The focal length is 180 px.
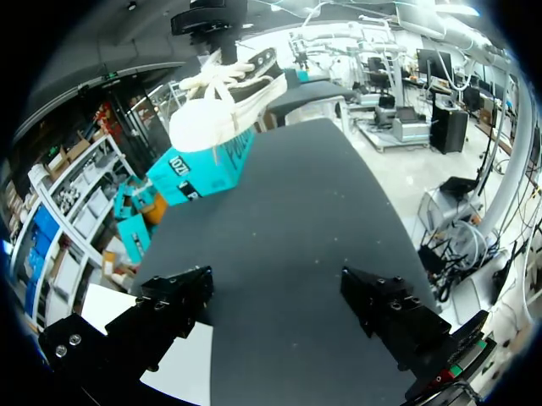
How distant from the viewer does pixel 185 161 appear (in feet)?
1.465

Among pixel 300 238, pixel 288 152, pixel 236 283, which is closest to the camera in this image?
pixel 236 283

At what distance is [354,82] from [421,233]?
374.4 cm

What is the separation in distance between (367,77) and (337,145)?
3.861 metres

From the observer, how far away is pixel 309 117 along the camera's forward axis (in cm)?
274.3

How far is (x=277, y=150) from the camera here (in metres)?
0.612

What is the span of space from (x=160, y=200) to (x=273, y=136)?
127.7 centimetres

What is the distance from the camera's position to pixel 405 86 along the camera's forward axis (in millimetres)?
1357

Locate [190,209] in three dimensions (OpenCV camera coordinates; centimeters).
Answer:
(-28.1, -0.1, 51.9)

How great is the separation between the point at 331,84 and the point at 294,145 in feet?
5.167

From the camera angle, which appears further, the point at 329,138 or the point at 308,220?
the point at 329,138

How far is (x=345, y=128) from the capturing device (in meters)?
1.338

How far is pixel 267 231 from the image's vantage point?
0.365 m

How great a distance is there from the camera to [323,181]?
422 millimetres

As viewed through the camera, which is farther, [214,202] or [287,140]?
[287,140]

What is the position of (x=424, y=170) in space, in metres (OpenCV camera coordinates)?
(1.433, -0.388, 1.295)

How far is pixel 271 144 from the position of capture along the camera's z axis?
0.670 m

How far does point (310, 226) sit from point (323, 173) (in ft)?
0.554

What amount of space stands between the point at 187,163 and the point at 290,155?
32.0 cm

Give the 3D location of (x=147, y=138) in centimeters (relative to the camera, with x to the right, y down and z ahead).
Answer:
(-280.1, -153.1, 283.6)

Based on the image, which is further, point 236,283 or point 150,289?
point 236,283

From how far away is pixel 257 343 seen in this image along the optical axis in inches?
8.28

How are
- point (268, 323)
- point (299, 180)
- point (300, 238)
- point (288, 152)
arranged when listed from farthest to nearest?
point (288, 152), point (299, 180), point (300, 238), point (268, 323)
